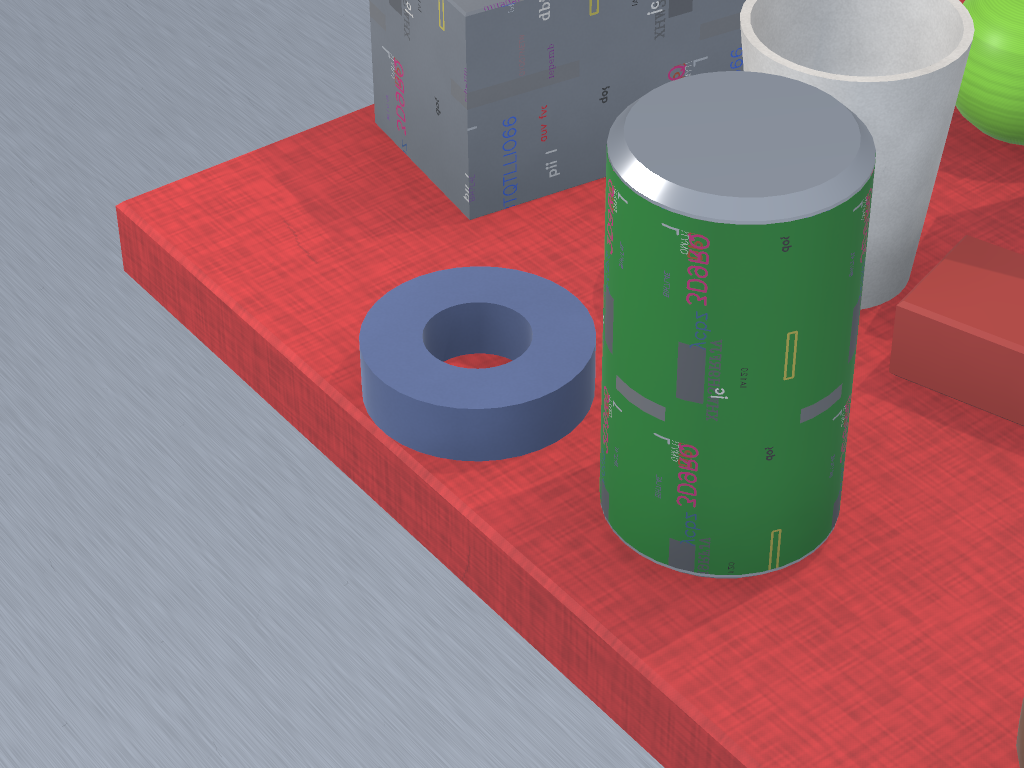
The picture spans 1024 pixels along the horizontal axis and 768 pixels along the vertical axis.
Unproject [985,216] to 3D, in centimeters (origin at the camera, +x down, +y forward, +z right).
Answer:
(-5.4, 77.8, 15.3)

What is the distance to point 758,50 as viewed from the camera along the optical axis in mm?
691

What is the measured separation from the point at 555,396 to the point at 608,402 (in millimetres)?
49

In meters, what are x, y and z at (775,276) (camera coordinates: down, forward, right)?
(-0.026, 0.579, 0.063)

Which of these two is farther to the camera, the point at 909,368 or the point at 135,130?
the point at 135,130

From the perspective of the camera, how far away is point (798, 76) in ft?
2.239

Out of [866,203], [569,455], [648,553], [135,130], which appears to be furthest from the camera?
[135,130]

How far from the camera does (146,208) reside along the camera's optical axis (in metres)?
0.785

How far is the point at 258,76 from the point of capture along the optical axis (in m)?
2.460

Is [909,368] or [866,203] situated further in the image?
[909,368]

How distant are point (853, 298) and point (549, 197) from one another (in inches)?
8.02

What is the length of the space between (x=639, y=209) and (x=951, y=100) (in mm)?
158

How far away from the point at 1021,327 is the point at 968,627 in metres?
0.101

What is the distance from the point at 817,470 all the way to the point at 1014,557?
6.5 cm

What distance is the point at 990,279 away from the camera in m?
0.704

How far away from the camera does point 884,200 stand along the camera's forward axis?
70.9 cm

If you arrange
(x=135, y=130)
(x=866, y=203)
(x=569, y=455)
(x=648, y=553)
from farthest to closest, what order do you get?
1. (x=135, y=130)
2. (x=569, y=455)
3. (x=648, y=553)
4. (x=866, y=203)

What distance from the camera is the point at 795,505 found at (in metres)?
0.629

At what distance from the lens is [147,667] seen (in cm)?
179.2

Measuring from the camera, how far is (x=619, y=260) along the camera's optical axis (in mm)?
598

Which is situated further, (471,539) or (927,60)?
(927,60)

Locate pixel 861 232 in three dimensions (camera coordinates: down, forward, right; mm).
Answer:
(-37, 591, 86)

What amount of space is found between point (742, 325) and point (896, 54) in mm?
182
